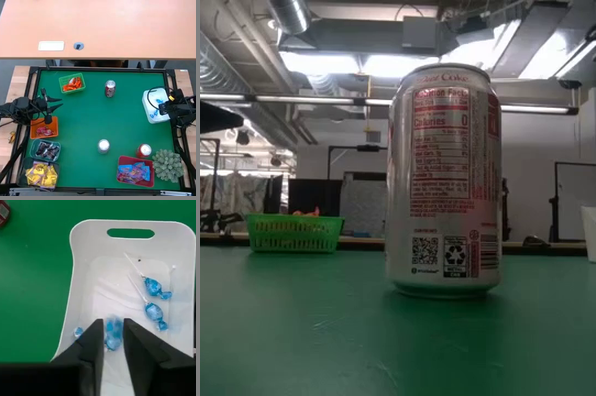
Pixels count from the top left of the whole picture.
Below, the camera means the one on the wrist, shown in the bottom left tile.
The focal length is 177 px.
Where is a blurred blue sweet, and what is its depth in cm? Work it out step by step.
Pixel: (113, 332)
Opposite edges: (113, 316), (113, 350)
Apparent size = 350 − 316 = 34 px
Actual size ≈ 4.6 cm
Distance from the camera = focal length × actual size / apparent size = 177 × 4.6 / 34 = 23.9 cm
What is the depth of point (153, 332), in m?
0.233
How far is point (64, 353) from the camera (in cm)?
6.4
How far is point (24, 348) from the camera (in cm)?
26.5
